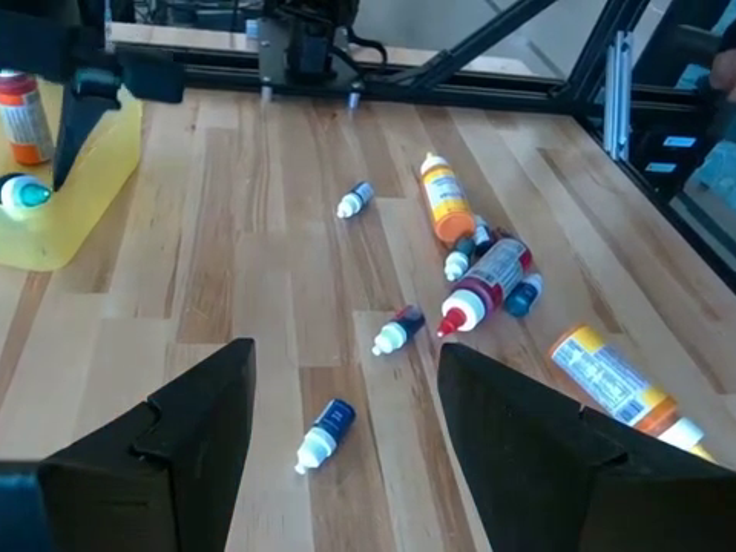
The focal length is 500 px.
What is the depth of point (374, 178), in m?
0.510
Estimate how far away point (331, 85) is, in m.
0.605
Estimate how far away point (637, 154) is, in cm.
72.0
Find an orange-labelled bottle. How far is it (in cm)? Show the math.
Position in the image: (19, 114)
Opposite edges: (3, 121), (43, 111)
Size in pixels = √((43 - 3)² + (121 - 111)²) = 41 px
Real size ≈ 3.3 cm
Depth = focal length · real size / size in pixels = 500 · 3.3 / 41 = 40.2 cm
